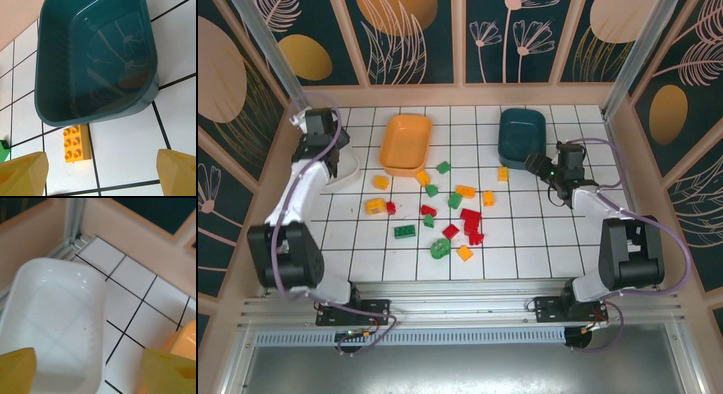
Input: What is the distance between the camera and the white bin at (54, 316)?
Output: About 321 mm.
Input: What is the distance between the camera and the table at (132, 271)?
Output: About 431 mm.
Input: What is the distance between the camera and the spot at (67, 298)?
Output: About 347 mm.
